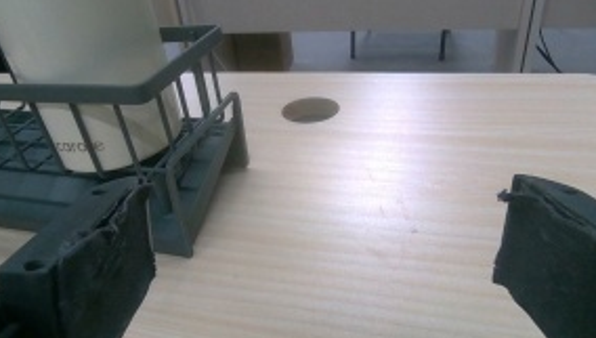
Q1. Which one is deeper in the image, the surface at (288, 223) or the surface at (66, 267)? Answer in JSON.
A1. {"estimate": "surface at (288, 223)"}

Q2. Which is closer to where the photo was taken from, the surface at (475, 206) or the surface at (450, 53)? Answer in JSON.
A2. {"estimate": "surface at (475, 206)"}

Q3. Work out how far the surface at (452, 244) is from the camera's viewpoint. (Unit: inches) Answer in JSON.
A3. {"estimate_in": 9.9}

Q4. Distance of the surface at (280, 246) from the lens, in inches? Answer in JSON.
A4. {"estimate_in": 10.2}

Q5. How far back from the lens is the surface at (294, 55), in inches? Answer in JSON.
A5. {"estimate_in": 93.8}

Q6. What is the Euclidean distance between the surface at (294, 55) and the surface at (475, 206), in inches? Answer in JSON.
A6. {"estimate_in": 86.5}

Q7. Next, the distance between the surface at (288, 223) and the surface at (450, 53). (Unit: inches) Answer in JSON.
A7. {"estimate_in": 84.6}

